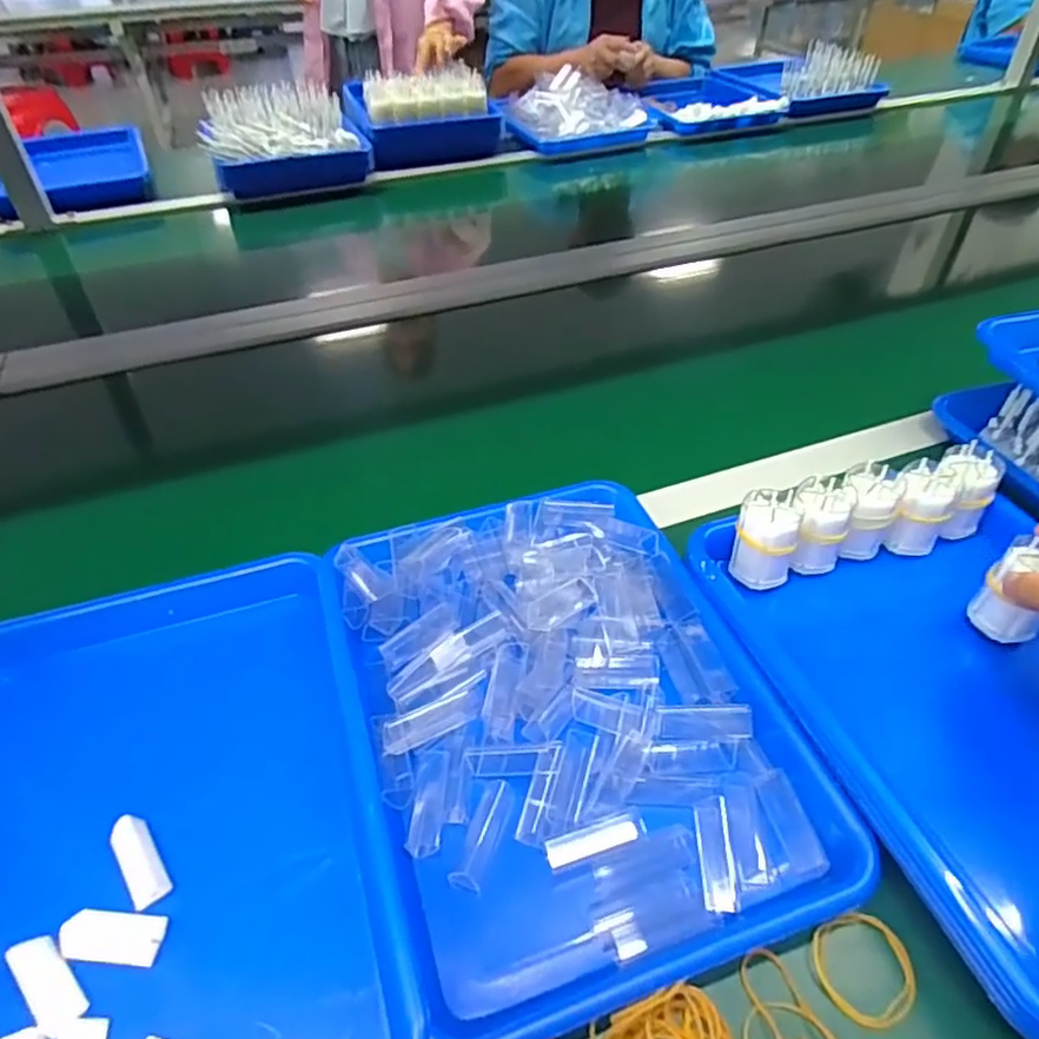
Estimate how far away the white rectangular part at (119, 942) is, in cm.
34.7
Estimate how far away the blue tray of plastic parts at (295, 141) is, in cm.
121.8
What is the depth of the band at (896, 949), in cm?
34.6
